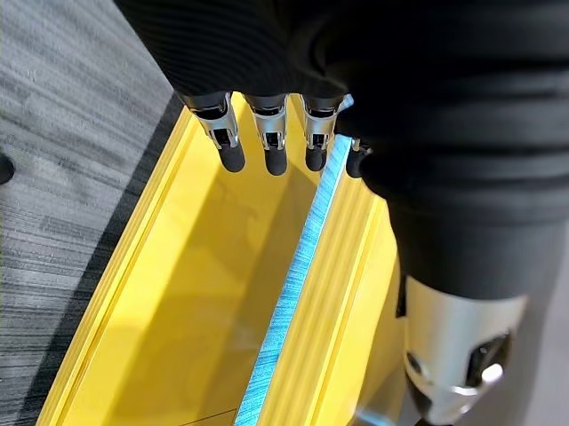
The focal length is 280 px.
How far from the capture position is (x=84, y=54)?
0.63 metres

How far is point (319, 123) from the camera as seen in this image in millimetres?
149

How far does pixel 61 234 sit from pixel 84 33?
1.520 ft

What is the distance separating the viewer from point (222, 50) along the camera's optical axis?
0.07 meters

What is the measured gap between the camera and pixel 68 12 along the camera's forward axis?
1.999ft

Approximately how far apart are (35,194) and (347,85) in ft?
2.41

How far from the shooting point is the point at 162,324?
1.748ft

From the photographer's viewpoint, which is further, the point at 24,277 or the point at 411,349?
the point at 24,277

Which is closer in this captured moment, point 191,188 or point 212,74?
point 212,74

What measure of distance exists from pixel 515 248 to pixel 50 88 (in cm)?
82.2

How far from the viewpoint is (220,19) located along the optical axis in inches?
2.56

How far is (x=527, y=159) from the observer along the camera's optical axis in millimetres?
47

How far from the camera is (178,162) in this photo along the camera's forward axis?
562 millimetres

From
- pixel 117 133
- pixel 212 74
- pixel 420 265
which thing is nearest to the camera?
pixel 420 265

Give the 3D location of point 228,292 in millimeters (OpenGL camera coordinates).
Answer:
(-145, -148, -646)

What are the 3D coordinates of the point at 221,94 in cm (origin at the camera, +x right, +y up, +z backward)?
(-2.7, 5.3, -11.0)

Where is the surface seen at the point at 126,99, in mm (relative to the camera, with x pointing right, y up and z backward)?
(-413, 326, -703)

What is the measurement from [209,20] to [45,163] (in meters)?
0.71

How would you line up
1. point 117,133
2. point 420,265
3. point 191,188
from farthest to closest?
point 117,133 > point 191,188 > point 420,265

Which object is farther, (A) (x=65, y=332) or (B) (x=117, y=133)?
(B) (x=117, y=133)

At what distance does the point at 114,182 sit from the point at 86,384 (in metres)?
0.44

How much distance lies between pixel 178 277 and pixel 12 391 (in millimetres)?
384

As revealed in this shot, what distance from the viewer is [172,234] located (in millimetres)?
549
